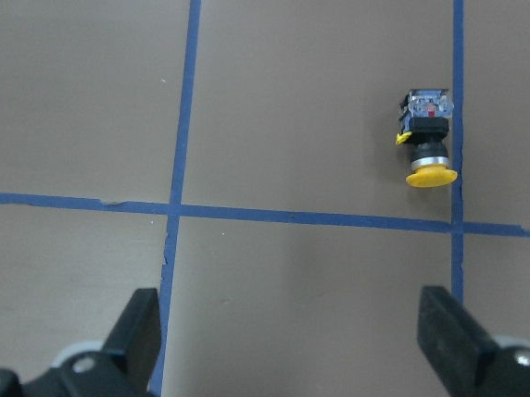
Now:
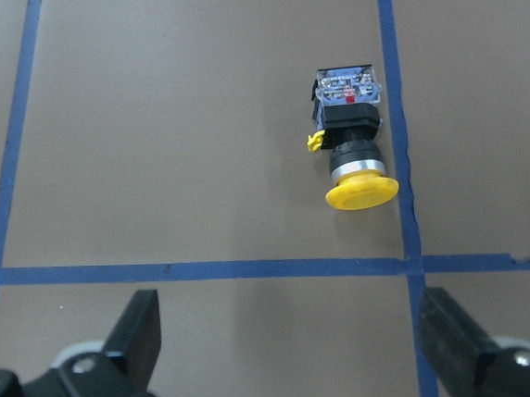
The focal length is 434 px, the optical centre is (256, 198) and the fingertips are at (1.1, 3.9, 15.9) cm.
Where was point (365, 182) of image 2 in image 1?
[437, 172]
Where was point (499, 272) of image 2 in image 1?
[512, 237]
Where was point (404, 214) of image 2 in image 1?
[454, 192]
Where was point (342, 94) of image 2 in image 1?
[426, 109]
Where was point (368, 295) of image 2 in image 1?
[424, 244]
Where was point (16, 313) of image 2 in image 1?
[193, 235]
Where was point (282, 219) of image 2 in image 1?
[371, 188]
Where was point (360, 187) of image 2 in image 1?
[434, 175]
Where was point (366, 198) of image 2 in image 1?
[434, 181]
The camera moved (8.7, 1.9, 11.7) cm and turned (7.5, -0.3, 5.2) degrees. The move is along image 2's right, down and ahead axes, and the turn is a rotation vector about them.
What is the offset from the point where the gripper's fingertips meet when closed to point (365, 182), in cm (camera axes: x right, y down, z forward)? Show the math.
Same point in image 1: (437, 172)
Lens distortion: small
Without the rotation = (437, 172) rotated by (-7.5, 0.3, -5.2) degrees = (439, 212)
Disparity in x = 439 - 365 = 74 px
Pixels from centre = 439 - 256 = 183 px
Depth = (focal length * move right - pixels from centre * move ahead) / disparity = (434 * 8.7 - 183 * 11.7) / 74 = (3775.8 - 2141.1) / 74 = 1634.7 / 74 = 22.1 cm
Right of the camera = (x - centre x) * depth / focal length = (365 - 256) * 22.1 / 434 = 5.6 cm
Down from the camera = (y - centre y) * depth / focal length = (182 - 198) * 22.1 / 434 = -0.8 cm
From the fingertips = (right, down, depth) - fingertips = (5.6, -0.8, 22.1) - (1.1, 3.9, 15.9) = (4.5, -4.7, 6.2) cm
Between the fingers? no
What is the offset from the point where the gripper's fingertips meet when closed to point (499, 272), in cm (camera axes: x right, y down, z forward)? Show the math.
Same point in image 1: (512, 237)
Lens distortion: small
Without the rotation = (512, 237) rotated by (-7.5, 0.3, -5.2) degrees = (525, 271)
Disparity in x = 525 - 499 = 26 px
Pixels from centre = 525 - 256 = 269 px
Depth = (focal length * move right - pixels from centre * move ahead) / disparity = (434 * 8.7 - 269 * 11.7) / 26 = (3775.8 - 3147.3) / 26 = 628.5 / 26 = 24.2 cm
Right of the camera = (x - centre x) * depth / focal length = (499 - 256) * 24.2 / 434 = 13.5 cm
Down from the camera = (y - centre y) * depth / focal length = (272 - 198) * 24.2 / 434 = 4.1 cm
From the fingertips = (right, down, depth) - fingertips = (13.5, 4.1, 24.2) - (1.1, 3.9, 15.9) = (12.4, 0.2, 8.3) cm
Between the fingers? no
